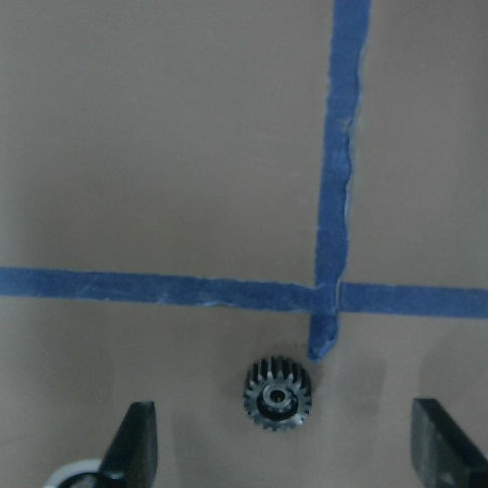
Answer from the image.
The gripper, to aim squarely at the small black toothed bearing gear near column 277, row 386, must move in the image up.
